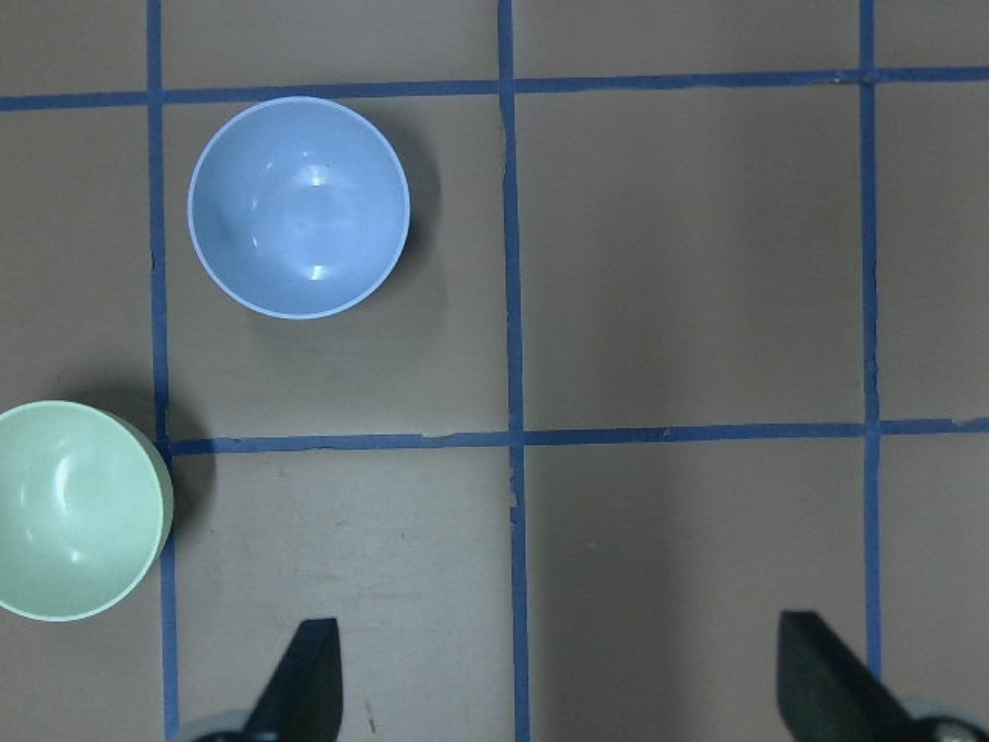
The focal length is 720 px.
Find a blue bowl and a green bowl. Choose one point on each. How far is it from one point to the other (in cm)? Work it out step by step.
Blue bowl: at (297, 204), depth ≈ 48.3 cm
Green bowl: at (84, 479), depth ≈ 48.6 cm
Gap in the image plane ≈ 23.6 cm
Depth gap = 48.6 - 48.3 = 0.3 cm
Straight-line distance = √(gap in the image plane² + depth gap²) = √(23.6² + 0.3²) = 23.6 cm
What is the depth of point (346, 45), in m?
0.487
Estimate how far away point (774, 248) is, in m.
0.485
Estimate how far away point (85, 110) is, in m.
0.490
